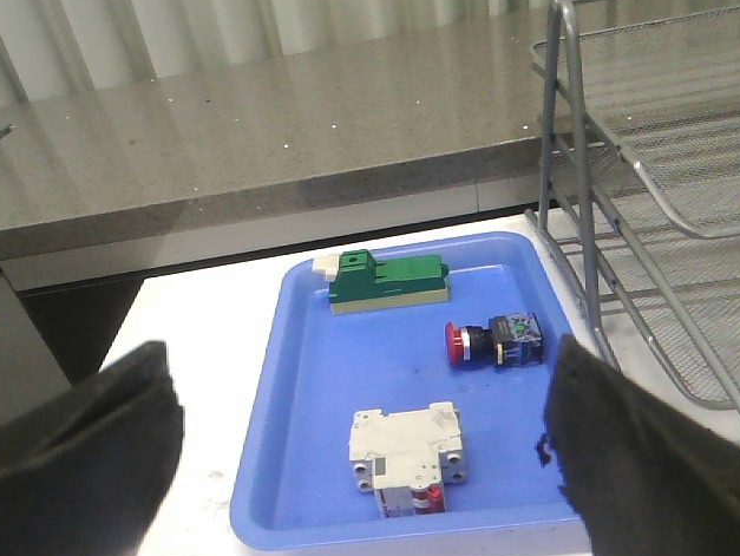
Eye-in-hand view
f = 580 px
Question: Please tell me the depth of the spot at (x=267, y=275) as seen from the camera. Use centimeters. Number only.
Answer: 67.8

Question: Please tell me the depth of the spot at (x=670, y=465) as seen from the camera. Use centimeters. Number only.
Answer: 7.5

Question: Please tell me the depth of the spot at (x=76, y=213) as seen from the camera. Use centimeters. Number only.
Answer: 69.1

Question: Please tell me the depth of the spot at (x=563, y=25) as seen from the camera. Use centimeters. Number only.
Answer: 42.2

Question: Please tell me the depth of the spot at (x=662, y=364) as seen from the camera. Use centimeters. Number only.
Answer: 38.9

